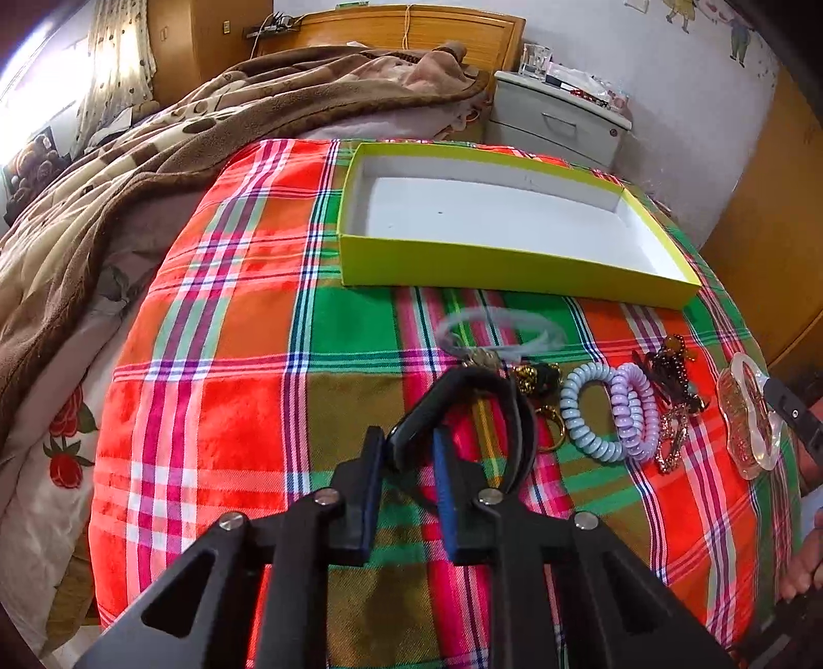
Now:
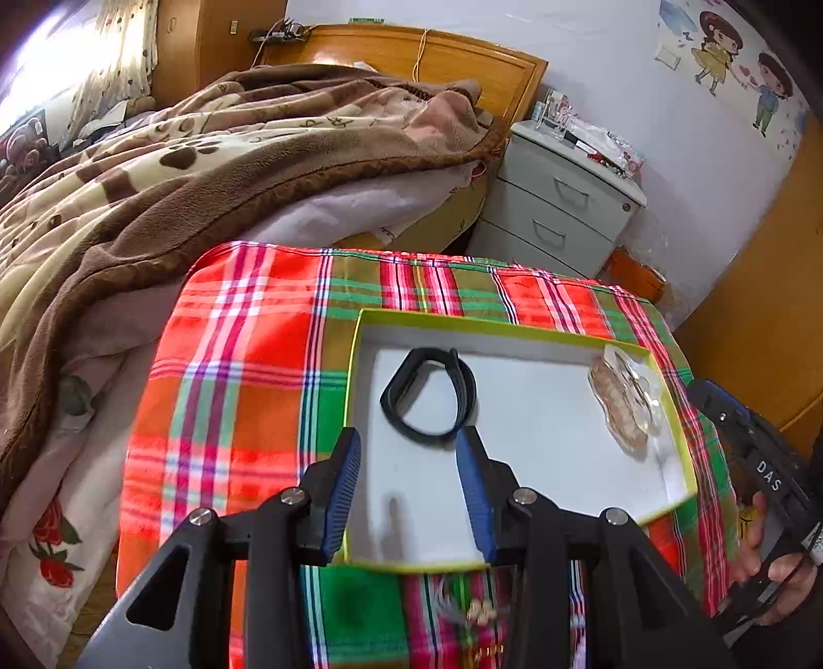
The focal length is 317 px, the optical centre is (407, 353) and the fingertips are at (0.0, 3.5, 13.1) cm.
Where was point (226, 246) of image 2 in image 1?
[254, 145]
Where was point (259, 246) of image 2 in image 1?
[283, 141]
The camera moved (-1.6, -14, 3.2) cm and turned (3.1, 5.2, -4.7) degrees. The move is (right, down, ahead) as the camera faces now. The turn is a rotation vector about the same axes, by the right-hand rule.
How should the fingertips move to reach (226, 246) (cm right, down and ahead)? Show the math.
Same point in image 1: (254, 145)
Lens distortion: too large to triangulate
Depth by eye ≈ 23.5 cm
Right of the camera ≈ -15.9 cm
Down from the camera ≈ -9.4 cm
Offset = (right, down, depth) - fingertips = (-15.9, -9.4, 23.5) - (0.0, 3.5, 13.1) = (-15.9, -12.9, 10.4) cm
If I closed now, would that point be between the fingertips? no
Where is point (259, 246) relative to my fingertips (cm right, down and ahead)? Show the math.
Same point in image 1: (283, 141)
Lens distortion: too large to triangulate
Depth by eye ≈ 24.1 cm
Right of the camera ≈ -12.7 cm
Down from the camera ≈ -9.2 cm
Offset = (right, down, depth) - fingertips = (-12.7, -9.2, 24.1) - (0.0, 3.5, 13.1) = (-12.7, -12.7, 11.0) cm
If I closed now, would that point be between the fingertips? no
